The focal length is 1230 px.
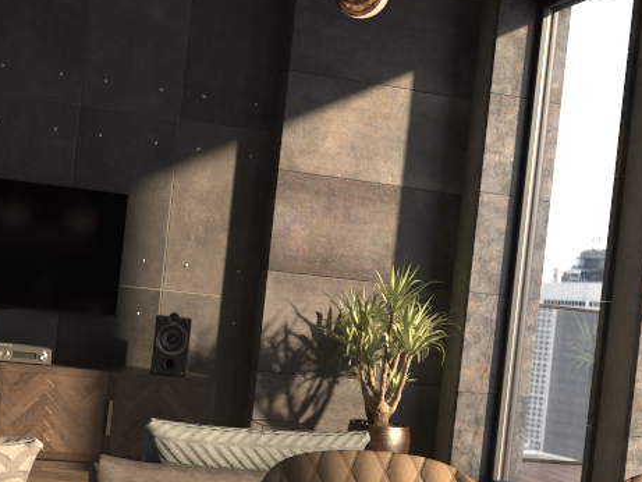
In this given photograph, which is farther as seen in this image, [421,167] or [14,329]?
[421,167]

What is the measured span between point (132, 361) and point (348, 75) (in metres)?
2.15

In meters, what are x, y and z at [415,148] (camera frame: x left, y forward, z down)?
(-0.58, 7.62, -0.57)

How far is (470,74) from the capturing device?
773 centimetres

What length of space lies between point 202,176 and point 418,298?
1502mm

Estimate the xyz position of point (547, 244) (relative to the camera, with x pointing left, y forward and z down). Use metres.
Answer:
(-1.31, 7.11, 0.02)

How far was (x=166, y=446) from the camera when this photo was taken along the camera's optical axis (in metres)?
2.72

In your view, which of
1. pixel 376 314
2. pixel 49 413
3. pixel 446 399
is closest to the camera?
pixel 49 413

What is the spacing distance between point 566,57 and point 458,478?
17.8ft

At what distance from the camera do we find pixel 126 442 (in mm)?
6735

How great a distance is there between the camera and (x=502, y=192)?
7423 mm

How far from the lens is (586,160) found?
268 inches

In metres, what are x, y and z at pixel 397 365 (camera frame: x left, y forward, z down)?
(-0.47, 7.57, 0.77)

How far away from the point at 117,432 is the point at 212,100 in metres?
2.07

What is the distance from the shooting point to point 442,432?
7554 millimetres

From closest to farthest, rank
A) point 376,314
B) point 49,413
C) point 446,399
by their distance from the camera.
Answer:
point 49,413, point 376,314, point 446,399

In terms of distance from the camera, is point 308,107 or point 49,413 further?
point 308,107

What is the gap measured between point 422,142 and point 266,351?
1613mm

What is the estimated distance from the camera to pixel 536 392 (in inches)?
276

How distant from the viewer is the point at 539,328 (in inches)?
279

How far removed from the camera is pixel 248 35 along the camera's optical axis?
7508mm

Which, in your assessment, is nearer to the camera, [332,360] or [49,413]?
[49,413]

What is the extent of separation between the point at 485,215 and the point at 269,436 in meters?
4.77
